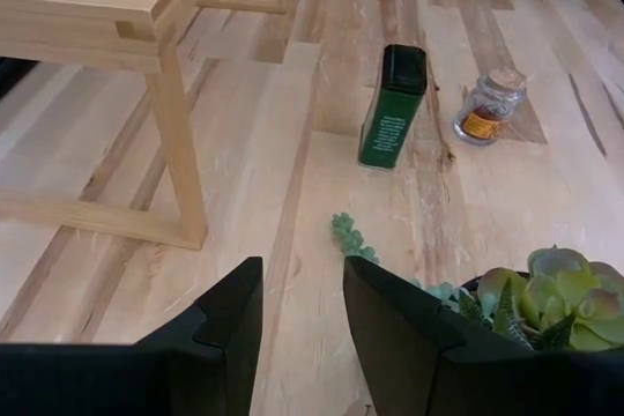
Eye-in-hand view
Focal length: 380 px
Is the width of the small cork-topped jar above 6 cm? no
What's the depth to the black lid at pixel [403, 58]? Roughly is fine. I'd estimate 29 cm.
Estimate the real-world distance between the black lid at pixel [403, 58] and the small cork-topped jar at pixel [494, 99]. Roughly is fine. Roughly 10 cm in a straight line.
